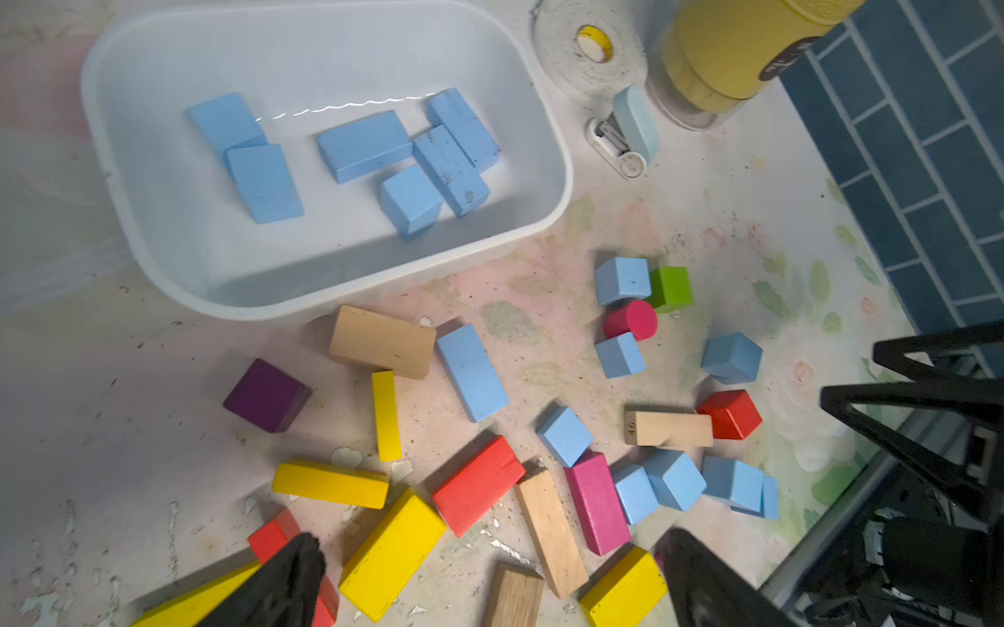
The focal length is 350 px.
Operator: If a crop mistakenly cut the purple cube at (x=266, y=399) out of the photo, which half was kept, left or right?
A) right
B) left
Robot: A
Operator: When adding a border on one side to centre the white tray at (x=319, y=64), which side is left without a border, left or right?
A) left
B) right
Robot: B
